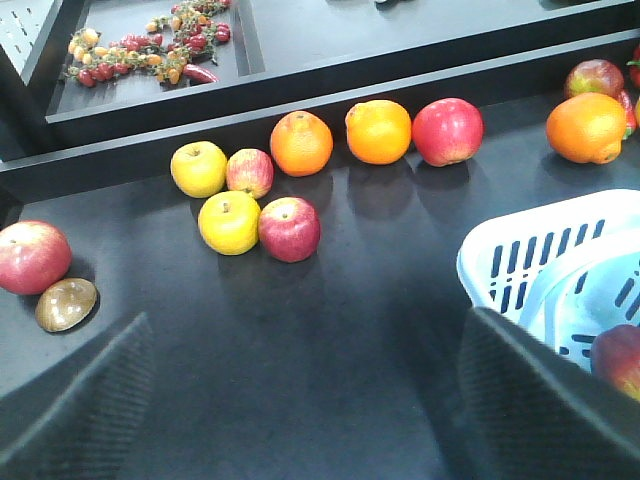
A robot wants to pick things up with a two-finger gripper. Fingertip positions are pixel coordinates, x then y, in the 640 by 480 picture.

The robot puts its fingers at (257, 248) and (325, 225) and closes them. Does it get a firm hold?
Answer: Yes

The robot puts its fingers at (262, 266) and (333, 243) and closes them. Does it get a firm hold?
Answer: No

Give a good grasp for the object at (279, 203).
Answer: [[254, 240], [325, 224]]

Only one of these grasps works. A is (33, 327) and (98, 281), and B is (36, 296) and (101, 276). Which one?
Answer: A

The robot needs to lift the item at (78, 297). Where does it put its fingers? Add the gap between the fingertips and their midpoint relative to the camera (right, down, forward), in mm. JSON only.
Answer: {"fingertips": [[37, 333], [97, 281]], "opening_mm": 87, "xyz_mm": [-294, 109, 612]}

